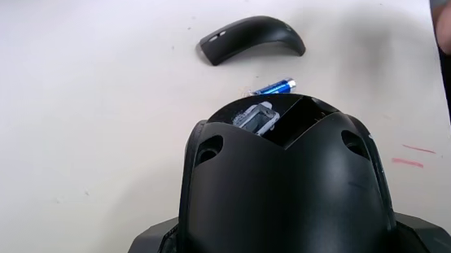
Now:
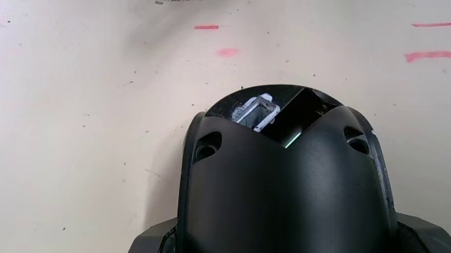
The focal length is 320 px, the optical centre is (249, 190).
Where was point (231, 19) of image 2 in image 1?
hidden
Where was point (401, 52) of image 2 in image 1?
[392, 156]
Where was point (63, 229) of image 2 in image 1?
hidden
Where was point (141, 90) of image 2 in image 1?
hidden
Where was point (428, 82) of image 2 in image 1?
[403, 174]
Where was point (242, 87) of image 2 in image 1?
hidden
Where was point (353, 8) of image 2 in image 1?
[371, 128]
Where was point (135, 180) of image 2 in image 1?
hidden
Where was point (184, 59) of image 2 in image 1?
hidden
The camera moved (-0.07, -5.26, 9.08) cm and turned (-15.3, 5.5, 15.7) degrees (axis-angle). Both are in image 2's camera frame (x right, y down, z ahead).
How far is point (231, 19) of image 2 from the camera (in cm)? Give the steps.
Same point in image 1: hidden, so can't triangulate
Depth ~ 15.2 cm
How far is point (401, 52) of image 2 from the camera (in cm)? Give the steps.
Same point in image 1: (392, 156)
Lens distortion: small
Without the rotation = (392, 156) rotated by (15.3, -5.5, -15.7) degrees = (340, 33)
Parallax in x = 340 - 401 = -61 px
Pixels from centre = 340 - 249 = 91 px
Depth = (focal length * move right - pixels from centre * move ahead) / parallax = (320 * (-0.07) - 91 * 9.08) / (-61) = (-22.4 - 826.28) / (-61) = -848.68 / (-61) = 13.9 cm
